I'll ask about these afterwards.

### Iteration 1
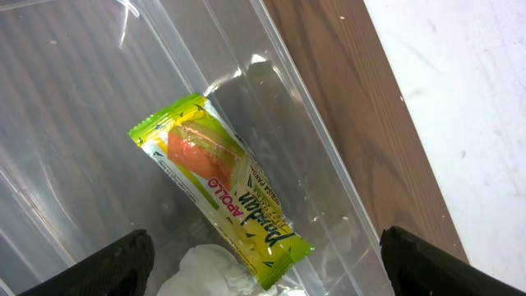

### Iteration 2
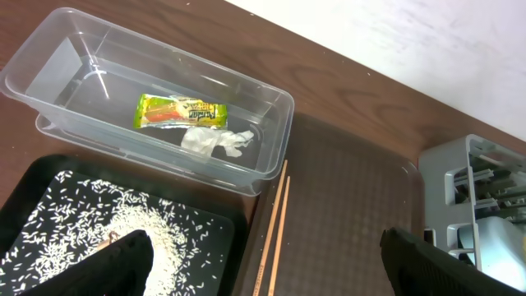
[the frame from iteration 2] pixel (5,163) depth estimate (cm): 33.4
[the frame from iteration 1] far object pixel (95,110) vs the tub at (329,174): tub at (329,174)
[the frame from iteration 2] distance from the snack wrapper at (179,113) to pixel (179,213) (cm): 15.1
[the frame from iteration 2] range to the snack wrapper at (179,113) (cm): 41.1
